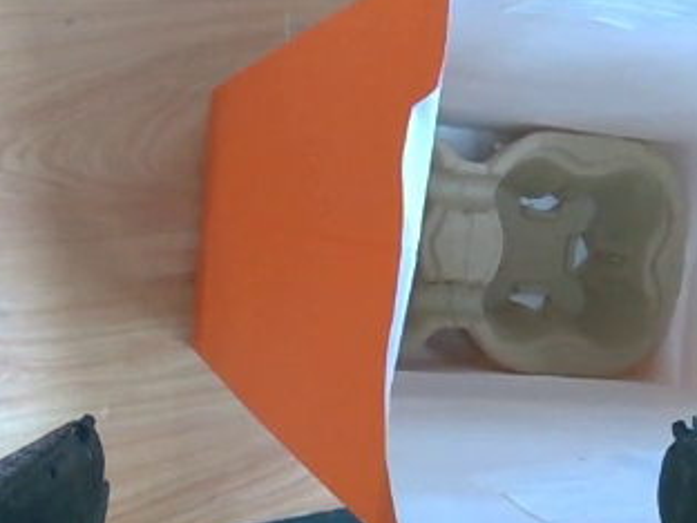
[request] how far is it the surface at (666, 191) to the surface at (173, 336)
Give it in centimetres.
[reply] 22.7
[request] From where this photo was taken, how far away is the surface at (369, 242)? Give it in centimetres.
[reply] 18.6
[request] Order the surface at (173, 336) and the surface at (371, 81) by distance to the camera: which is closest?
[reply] surface at (371, 81)
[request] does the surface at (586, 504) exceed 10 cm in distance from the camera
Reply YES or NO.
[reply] YES
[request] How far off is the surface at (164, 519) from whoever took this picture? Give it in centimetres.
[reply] 42.1
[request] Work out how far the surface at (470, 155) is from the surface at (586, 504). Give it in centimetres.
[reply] 23.6
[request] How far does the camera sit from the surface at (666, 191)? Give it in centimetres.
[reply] 42.8
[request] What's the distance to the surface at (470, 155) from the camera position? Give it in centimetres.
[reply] 41.5
